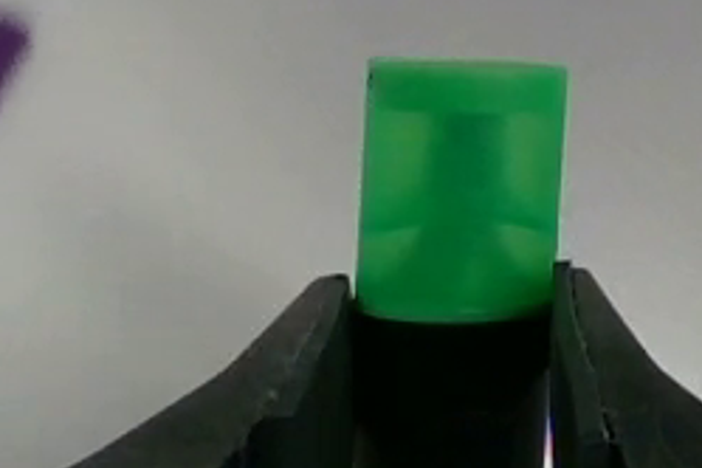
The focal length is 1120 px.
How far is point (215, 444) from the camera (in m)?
0.090
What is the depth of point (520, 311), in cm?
12.9
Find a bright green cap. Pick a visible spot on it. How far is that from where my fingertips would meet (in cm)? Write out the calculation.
Where the fingertips would meet: at (454, 298), depth ≈ 14.9 cm
Bright green cap: at (463, 226), depth ≈ 12.6 cm
Forward = object depth - fingertip depth = 12.6 - 14.9 = -2.3 cm
Right of the fingertips ≈ 0.2 cm
Down from the fingertips ≈ -1.1 cm
Distance = √(forward² + right² + down²) = √((-2.3)² + 0.2² + (-1.1)²) = 2.6 cm
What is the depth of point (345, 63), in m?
0.259
